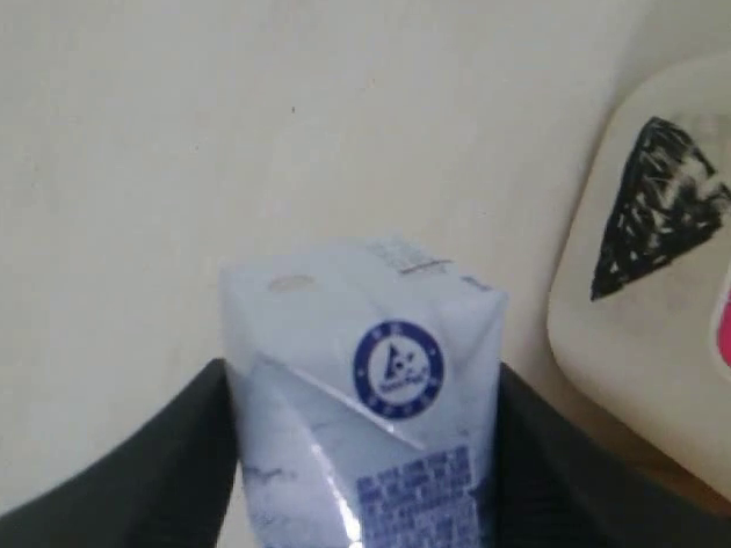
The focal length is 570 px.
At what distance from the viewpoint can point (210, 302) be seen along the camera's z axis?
22.0 centimetres

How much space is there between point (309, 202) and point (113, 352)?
0.301 ft

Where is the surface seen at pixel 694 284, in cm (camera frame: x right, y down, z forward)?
(10.3, 0.3, 18.1)

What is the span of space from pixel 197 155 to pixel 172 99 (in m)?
0.021

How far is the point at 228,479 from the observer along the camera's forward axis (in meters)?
0.109

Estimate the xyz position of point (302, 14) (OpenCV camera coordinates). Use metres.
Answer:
(-0.023, -0.095, 0.206)

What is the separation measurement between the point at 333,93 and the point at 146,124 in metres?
0.069

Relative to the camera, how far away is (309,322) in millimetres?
89

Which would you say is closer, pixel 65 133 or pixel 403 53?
pixel 65 133

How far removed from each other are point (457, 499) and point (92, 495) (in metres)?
0.056

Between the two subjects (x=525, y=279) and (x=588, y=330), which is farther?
(x=525, y=279)

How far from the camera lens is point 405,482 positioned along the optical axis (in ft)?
0.302

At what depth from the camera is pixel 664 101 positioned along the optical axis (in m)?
0.216

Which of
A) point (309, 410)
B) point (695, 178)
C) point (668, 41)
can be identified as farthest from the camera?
point (668, 41)

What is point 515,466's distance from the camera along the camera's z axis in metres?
0.092

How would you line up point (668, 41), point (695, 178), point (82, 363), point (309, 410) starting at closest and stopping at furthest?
point (309, 410) → point (695, 178) → point (82, 363) → point (668, 41)

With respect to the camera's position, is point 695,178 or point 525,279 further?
point 525,279

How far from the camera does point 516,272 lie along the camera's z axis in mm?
252

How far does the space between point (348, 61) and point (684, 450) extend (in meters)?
0.175

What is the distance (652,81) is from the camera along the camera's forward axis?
230mm

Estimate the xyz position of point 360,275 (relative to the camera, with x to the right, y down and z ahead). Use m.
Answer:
(-0.001, 0.000, 0.109)

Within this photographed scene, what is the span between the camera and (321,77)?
0.698ft

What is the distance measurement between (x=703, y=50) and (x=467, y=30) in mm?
115
